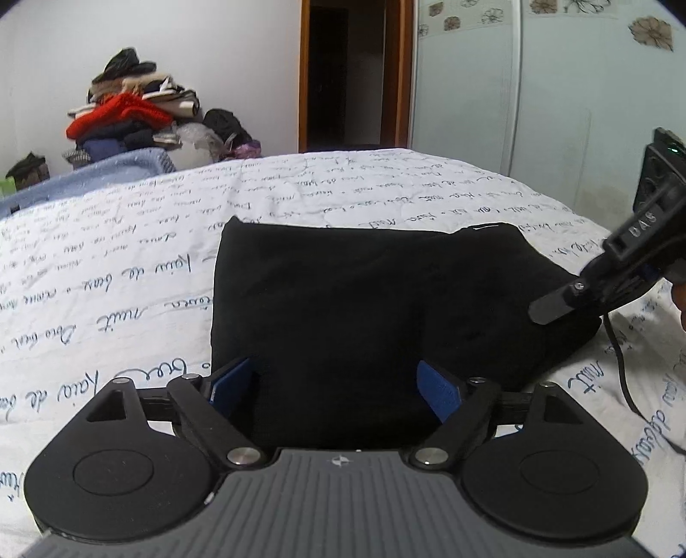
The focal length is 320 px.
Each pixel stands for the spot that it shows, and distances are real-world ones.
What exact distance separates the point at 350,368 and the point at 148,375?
0.12 metres

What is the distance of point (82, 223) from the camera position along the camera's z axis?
375 mm

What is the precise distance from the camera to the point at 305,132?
2431 mm

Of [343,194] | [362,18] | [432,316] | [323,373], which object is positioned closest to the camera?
[323,373]

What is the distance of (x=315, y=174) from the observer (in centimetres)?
55.3

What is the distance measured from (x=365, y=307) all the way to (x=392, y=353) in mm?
37

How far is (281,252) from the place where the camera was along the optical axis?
9.28 inches

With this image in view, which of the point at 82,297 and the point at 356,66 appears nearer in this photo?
the point at 82,297

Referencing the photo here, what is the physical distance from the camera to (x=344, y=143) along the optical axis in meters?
3.88

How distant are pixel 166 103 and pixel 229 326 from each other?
218.3 cm

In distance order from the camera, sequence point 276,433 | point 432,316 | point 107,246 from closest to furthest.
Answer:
point 276,433
point 432,316
point 107,246

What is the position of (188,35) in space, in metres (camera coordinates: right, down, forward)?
(-1.172, -1.974, 1.669)

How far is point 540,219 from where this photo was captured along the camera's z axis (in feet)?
1.32

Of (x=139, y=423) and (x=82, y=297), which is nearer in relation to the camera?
(x=139, y=423)

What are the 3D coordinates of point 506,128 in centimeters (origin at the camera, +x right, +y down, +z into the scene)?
(56.1, -53.9, 86.4)

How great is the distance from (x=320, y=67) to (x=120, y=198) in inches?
143.51

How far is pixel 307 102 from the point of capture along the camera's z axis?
229.0 centimetres

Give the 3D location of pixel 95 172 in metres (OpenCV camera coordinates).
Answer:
(-0.892, -0.430, 0.855)

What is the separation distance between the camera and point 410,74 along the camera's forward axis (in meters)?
1.36

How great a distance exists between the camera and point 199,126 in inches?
72.74

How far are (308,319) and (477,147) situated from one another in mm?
1155

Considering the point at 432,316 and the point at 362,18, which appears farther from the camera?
the point at 362,18

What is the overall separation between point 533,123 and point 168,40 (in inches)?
100.59
